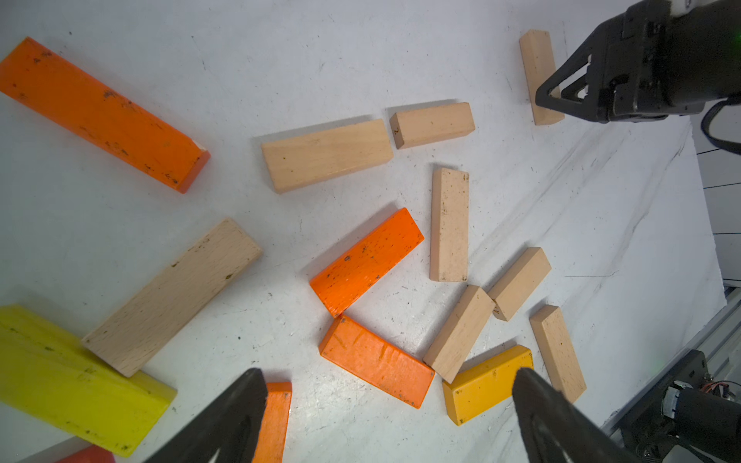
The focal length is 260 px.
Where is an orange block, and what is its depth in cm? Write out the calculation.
Location: (132, 127)
Edge pixels: (86, 139), (115, 92)
Span in pixels = √((115 − 86)² + (139 − 92)²) = 55 px
True span ≈ 2.8 cm
Distance from the camera = focal length × true span / span in pixels = 260 × 2.8 / 55 = 13.2 cm
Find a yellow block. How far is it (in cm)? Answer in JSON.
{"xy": [479, 388], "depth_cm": 21.8}
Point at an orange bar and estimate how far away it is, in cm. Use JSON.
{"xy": [351, 346], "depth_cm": 18.1}
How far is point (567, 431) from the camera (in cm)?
6.5
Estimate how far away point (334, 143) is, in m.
0.184
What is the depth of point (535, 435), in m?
0.080
